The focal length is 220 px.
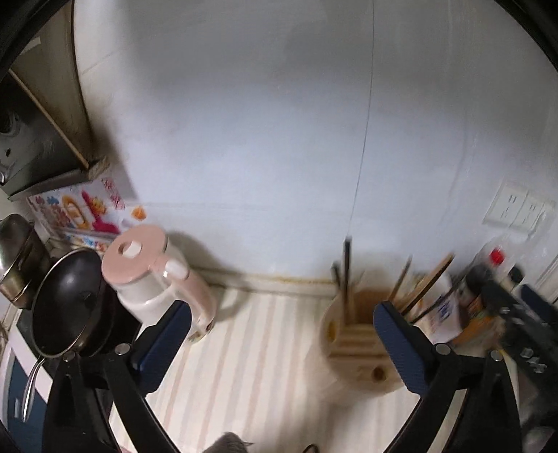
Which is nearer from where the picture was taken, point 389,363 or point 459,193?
point 389,363

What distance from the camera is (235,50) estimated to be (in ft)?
0.651

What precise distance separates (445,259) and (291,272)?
1.012ft

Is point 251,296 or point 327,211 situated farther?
point 251,296

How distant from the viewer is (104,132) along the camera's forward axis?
28.1 centimetres

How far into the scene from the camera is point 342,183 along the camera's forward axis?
301mm

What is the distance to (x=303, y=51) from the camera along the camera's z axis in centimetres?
19.3

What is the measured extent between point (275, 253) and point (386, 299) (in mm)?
226

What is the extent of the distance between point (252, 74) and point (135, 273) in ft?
0.979

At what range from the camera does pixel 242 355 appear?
39.5cm

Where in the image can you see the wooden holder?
[355, 338]

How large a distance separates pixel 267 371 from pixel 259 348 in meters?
0.053

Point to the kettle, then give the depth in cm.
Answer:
[152, 280], 28.0 cm

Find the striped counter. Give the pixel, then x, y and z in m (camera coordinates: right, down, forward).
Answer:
[264, 353], at (-0.030, 0.254, 0.399)

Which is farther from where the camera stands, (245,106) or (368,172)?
(368,172)

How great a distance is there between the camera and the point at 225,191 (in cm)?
34.0

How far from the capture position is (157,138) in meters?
0.287

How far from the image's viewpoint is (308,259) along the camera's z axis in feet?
1.373

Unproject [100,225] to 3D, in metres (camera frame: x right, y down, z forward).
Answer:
(-0.486, -0.010, 0.466)

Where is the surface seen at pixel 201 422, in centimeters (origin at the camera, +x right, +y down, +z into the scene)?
(-14.9, 36.5, 28.0)
